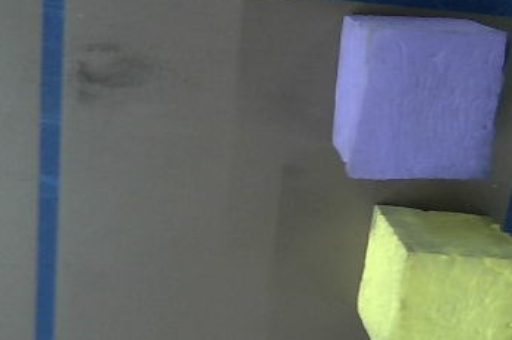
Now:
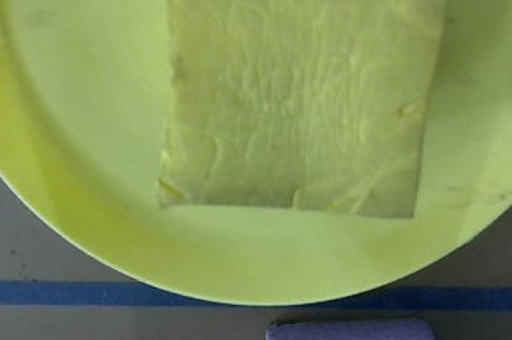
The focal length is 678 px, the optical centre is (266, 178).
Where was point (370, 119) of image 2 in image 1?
out of view
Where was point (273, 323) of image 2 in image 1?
[350, 13]
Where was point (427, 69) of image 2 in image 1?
out of view
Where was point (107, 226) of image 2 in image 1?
out of view
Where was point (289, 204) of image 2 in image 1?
out of view
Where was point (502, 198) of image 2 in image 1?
out of view
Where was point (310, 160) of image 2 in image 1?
out of view
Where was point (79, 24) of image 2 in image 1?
out of view
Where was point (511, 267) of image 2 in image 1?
out of view
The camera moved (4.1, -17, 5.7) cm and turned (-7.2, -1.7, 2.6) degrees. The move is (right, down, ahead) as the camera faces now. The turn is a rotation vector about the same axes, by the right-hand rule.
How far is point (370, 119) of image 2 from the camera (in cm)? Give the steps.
Match in image 1: out of view, so can't triangulate
Depth ≈ 15.0 cm
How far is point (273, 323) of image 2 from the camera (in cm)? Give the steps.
Match in image 1: (350, 13)
Lens distortion: small
Without the rotation = (350, 13) rotated by (7.2, 1.7, -2.6) degrees = (364, -86)
Disparity in y = -86 − 323 = -409 px
Pixels from centre = -86 − 178 = -264 px
Depth = (focal length × move down − pixels from centre × move ahead) / disparity = (678 × (-17) − (-264) × 5.7) / (-409) = (-11526 − (-1504.8)) / (-409) = -10021.2 / (-409) = 24.5 cm
